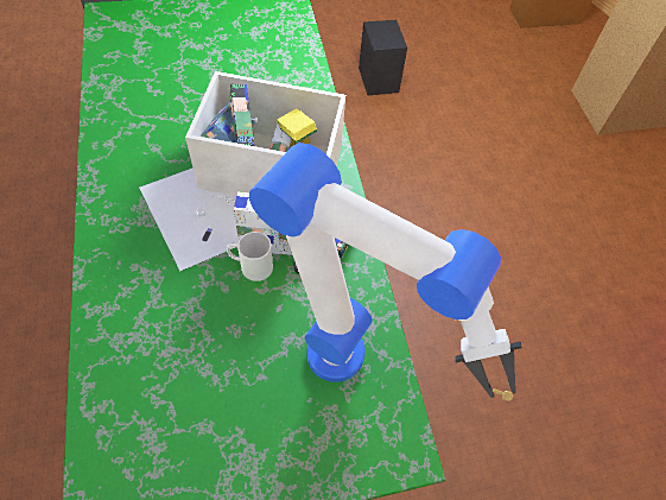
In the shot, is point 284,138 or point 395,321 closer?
point 395,321

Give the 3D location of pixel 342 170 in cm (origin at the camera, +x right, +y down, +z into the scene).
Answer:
(2.9, -24.7, 176.9)

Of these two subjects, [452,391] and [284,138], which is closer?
[284,138]

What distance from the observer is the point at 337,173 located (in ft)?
3.176

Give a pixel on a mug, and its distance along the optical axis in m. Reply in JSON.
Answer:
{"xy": [253, 250], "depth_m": 1.572}

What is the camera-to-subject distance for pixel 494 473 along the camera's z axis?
6.695ft

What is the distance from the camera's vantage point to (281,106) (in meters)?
1.702

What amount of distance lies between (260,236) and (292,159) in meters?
0.594

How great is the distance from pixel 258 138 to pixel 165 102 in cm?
33.7

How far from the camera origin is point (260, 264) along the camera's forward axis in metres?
1.486

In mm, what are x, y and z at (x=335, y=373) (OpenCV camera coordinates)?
(6, 297, 1395)

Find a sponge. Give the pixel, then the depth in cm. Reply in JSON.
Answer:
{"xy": [297, 125], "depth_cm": 160.0}

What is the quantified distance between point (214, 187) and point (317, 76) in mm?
591

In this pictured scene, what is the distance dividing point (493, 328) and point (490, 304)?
0.182 ft

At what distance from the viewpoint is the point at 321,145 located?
1.811 m

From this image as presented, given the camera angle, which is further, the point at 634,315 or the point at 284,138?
the point at 634,315

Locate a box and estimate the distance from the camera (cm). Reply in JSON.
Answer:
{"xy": [241, 114], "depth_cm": 156.7}

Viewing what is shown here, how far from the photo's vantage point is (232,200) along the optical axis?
1685 mm

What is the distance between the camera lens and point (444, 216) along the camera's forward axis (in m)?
2.616

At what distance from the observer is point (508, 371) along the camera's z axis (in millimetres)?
1065
